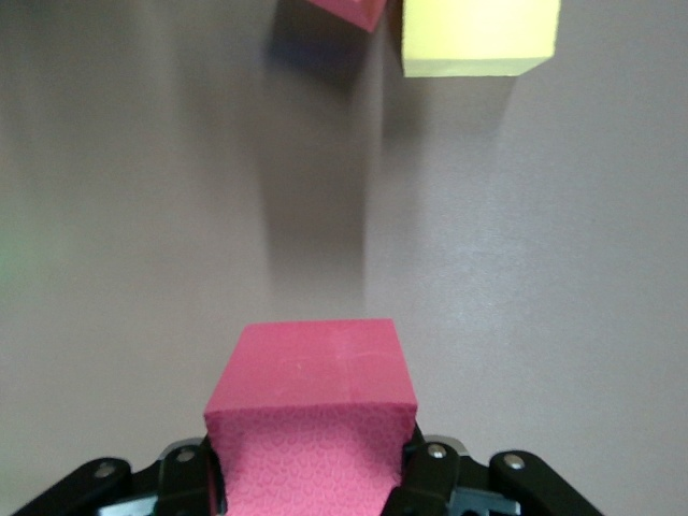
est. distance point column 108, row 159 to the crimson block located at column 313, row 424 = 25.0 centimetres
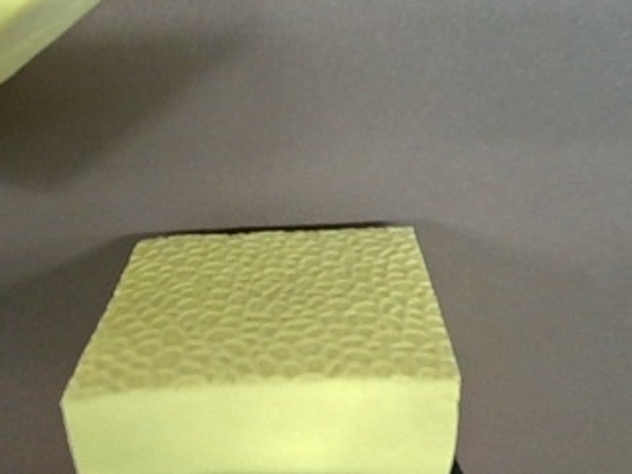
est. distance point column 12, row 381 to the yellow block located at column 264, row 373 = 9.8 centimetres
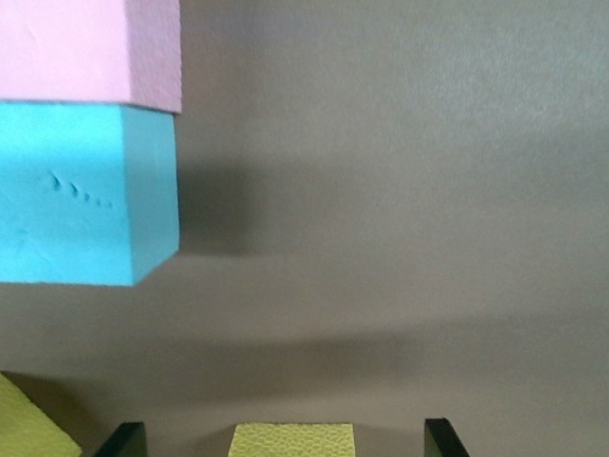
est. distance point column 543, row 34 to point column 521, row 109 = 3.1 centimetres
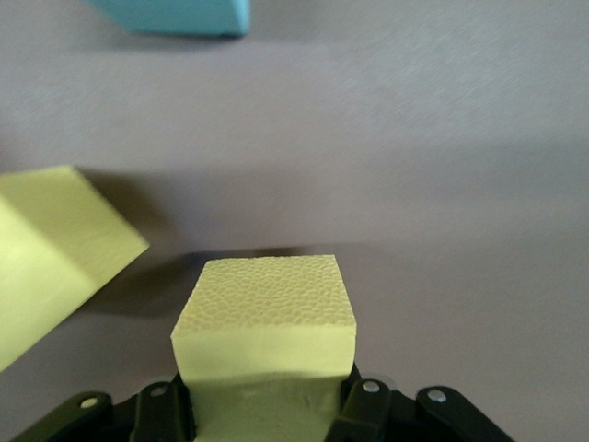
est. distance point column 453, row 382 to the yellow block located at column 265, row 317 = 17.3 centimetres
